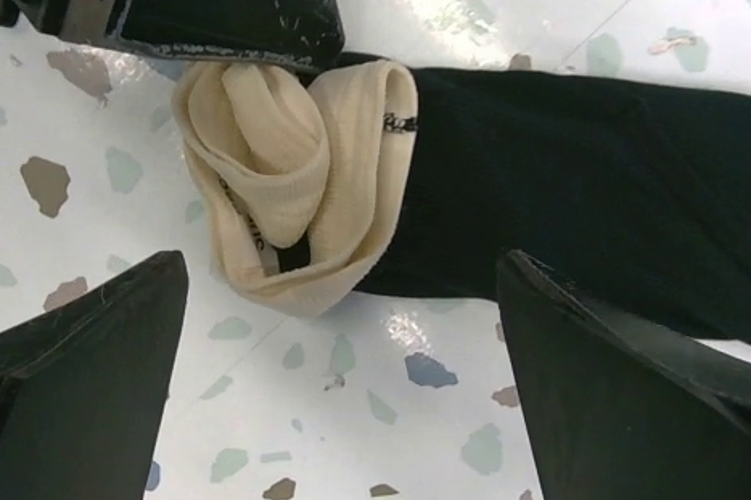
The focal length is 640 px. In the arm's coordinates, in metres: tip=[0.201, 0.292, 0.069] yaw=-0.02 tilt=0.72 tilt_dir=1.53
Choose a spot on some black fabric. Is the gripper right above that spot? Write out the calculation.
Black fabric: pixel (690, 206)
Going straight down, the gripper lands at: (337, 254)
Error right in the image ≈ 0.113 m
Error up in the image ≈ 0.004 m
Image right, in the arm's axes = (cos(yaw), sin(yaw)) = (cos(-0.02), sin(-0.02)) = (1.000, -0.020)
Image up, in the arm's axes = (-sin(yaw), cos(yaw)) = (0.020, 1.000)
Move = error right · image right + error up · image up = 0.113 · (1.000, -0.020) + 0.004 · (0.020, 1.000) = (0.113, 0.002) m
Target = tip + move = (0.201, 0.292) + (0.113, 0.002) = (0.314, 0.294) m
Length of the move = √(0.113² + 0.002²) = 0.113 m
Lined up (within 0.02 m)? 0.113 ≥ 0.02, so no
